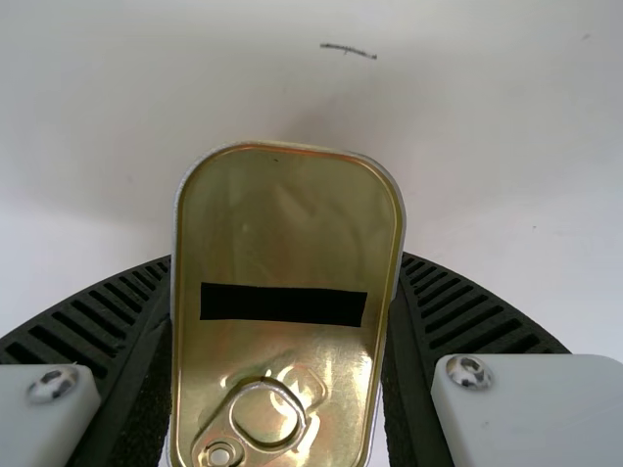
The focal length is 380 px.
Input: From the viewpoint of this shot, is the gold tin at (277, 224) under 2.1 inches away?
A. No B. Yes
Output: A
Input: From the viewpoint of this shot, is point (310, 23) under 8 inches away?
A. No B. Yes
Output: B
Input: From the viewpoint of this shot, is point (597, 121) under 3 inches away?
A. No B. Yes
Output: A
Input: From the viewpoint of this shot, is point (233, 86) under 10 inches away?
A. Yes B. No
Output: A
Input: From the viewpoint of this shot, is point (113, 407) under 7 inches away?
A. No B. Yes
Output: B
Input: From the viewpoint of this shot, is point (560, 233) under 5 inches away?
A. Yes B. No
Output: B
